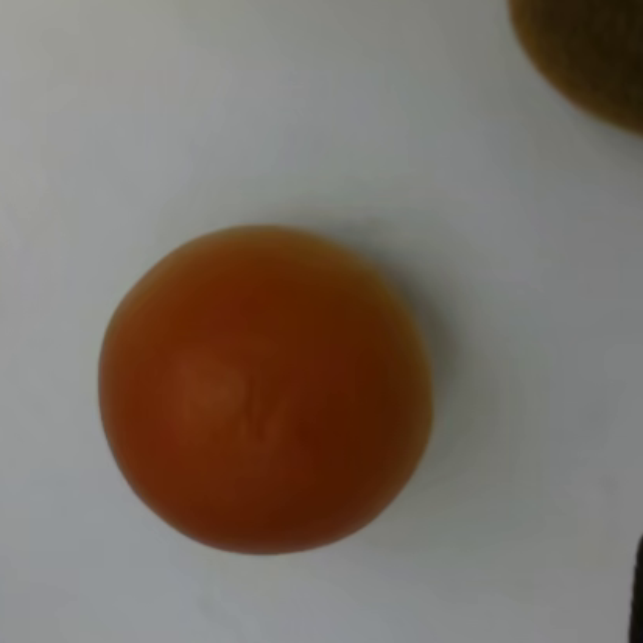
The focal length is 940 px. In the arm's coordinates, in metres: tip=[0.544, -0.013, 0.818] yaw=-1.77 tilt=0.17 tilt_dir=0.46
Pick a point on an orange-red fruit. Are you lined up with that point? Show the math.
Orange-red fruit: pixel (265, 388)
Going straight down, the gripper lands at: (330, 460)
Offset right in the picture ≈ -0.011 m
Offset up in the picture ≈ 0.013 m
Picture right, in the arm's axes = (cos(yaw), sin(yaw)) = (cos(-1.77), sin(-1.77)) = (-0.198, -0.980)
Picture up, in the arm's axes = (-sin(yaw), cos(yaw)) = (0.980, -0.198)
Move = offset right × picture right + offset up × picture up = -0.011 × (-0.198, -0.980) + 0.013 × (0.980, -0.198) = (0.015, 0.008) m
Goal = tip + move = (0.544, -0.013) + (0.015, 0.008) = (0.559, -0.005) m
Distance to move = √(0.015² + 0.008²) = 0.017 m
Lined up (within 0.02 m)? 0.017 < 0.02, so yes
